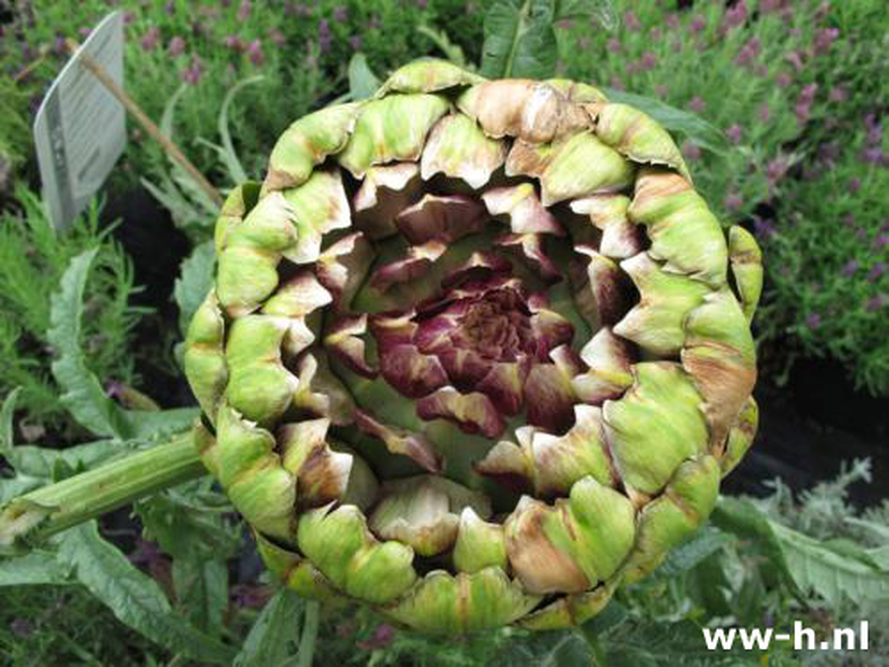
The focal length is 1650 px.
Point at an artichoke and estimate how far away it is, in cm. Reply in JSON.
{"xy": [473, 349], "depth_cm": 36.8}
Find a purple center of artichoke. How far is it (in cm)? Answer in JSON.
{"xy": [477, 353], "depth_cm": 36.8}
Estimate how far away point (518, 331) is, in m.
0.37
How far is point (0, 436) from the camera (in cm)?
40.5
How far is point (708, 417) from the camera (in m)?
0.36
